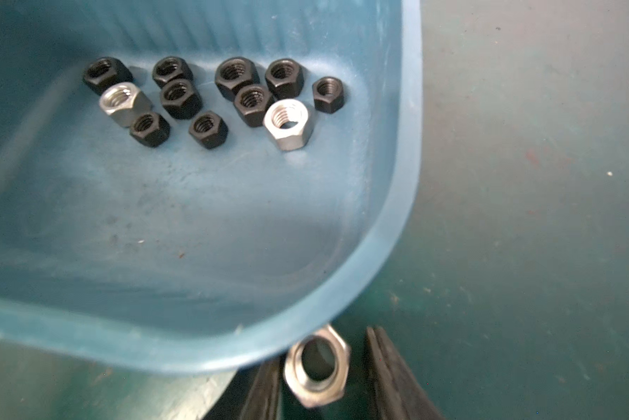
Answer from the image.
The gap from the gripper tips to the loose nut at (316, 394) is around 1.6 cm.
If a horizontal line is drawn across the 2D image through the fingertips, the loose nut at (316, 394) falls below it.
